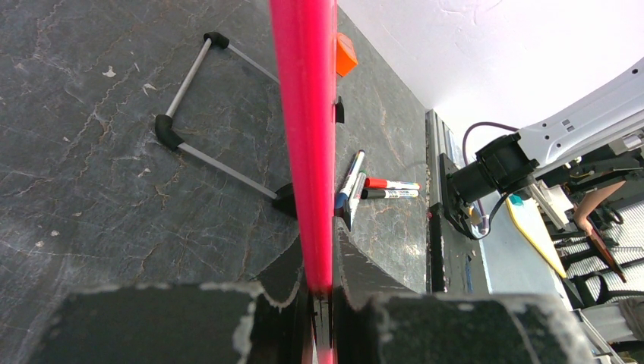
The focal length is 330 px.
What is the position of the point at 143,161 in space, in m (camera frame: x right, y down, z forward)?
(-0.115, -0.014, 0.205)

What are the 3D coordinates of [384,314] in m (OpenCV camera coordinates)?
(0.006, 0.013, 0.033)

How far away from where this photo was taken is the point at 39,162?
16.4 centimetres

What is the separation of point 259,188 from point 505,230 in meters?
0.67

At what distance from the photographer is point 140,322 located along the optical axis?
0.03m

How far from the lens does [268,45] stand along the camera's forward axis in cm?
39.4

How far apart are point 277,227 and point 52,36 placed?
7.52 inches

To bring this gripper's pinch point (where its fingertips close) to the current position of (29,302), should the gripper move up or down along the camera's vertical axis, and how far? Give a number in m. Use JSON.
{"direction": "down", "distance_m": 0.032}

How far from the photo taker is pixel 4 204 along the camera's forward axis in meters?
0.15

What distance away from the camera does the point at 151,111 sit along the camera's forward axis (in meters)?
0.23

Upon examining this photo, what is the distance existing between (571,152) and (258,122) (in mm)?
455

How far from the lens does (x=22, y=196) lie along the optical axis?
0.15 meters

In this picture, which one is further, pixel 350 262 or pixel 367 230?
pixel 367 230

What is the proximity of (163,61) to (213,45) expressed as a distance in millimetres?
69

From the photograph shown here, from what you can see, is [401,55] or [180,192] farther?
[401,55]

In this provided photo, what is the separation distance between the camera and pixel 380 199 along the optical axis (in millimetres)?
403

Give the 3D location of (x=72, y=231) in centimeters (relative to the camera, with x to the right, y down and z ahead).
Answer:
(-12.5, 2.4, 16.0)

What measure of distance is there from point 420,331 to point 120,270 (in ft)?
0.59

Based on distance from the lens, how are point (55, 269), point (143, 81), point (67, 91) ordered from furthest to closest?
1. point (143, 81)
2. point (67, 91)
3. point (55, 269)

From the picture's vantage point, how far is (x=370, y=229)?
352mm

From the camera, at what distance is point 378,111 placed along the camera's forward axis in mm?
552

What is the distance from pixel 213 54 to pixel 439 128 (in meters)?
0.60

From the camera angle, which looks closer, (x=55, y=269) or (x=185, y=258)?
(x=55, y=269)

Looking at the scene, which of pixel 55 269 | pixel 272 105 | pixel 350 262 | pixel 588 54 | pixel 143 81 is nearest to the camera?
pixel 350 262

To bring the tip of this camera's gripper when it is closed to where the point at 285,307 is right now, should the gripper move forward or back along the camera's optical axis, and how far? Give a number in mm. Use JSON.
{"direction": "back", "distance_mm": 108}

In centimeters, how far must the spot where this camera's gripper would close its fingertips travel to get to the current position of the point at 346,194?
18.5

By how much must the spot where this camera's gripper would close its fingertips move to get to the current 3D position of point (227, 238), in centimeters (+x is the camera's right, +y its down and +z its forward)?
(-6.5, 1.9, 7.1)
